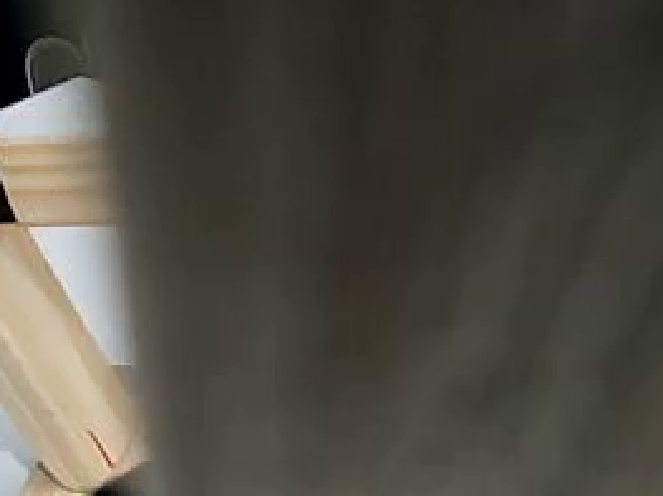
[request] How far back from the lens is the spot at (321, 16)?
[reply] 3.8 cm
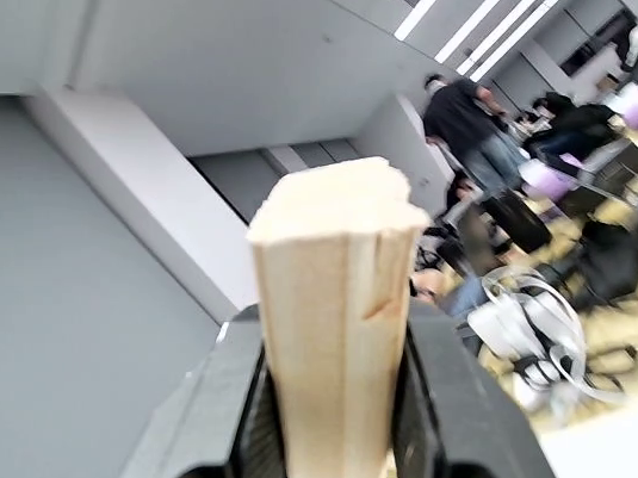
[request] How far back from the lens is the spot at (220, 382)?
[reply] 6.3 cm
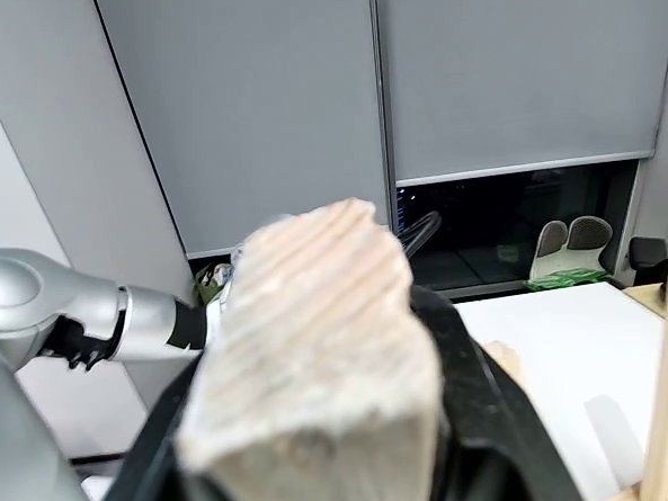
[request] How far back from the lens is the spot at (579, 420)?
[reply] 40.1 cm
